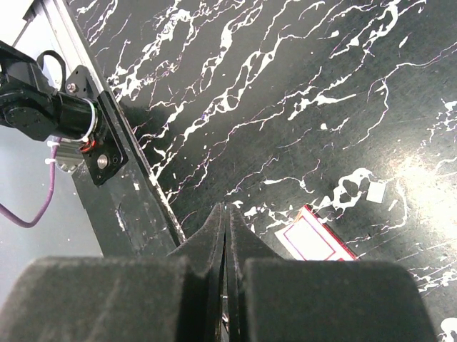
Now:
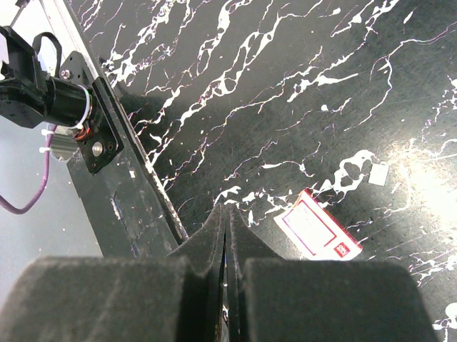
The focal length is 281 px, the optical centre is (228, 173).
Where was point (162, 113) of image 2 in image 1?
[166, 128]
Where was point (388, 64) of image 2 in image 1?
[384, 86]
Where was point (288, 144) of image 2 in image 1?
[288, 161]
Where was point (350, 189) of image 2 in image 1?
[348, 205]
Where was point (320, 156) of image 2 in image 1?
[319, 173]
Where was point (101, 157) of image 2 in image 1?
[105, 169]
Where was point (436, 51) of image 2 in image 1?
[430, 75]
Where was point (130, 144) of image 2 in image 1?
[134, 157]
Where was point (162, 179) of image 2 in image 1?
[166, 193]
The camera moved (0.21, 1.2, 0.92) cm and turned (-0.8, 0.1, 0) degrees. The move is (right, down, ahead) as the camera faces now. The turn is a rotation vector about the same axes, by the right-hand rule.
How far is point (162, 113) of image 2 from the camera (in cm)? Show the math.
In image 1: (166, 128)
Lens distortion: small
Without the rotation = (166, 128) rotated by (0.8, -0.1, 0) degrees = (165, 124)
Parallax in y = 124 − 113 = 11 px
Pixels from centre = 124 − 173 = -49 px
Depth = (focal length × move down − pixels from centre × move ahead) / parallax = (281 × 1.2 − (-49) × 0.92) / 11 = (337.2 − (-45.08)) / 11 = 382.28 / 11 = 34.8 cm
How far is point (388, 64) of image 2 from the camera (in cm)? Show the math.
In image 1: (384, 86)
Lens distortion: small
Without the rotation = (384, 86) rotated by (0.8, -0.1, 0) degrees = (384, 82)
Parallax in y = 82 − 64 = 18 px
Pixels from centre = 82 − 173 = -91 px
Depth = (focal length × move down − pixels from centre × move ahead) / parallax = (281 × 1.2 − (-91) × 0.92) / 18 = (337.2 − (-83.72)) / 18 = 420.92 / 18 = 23.4 cm
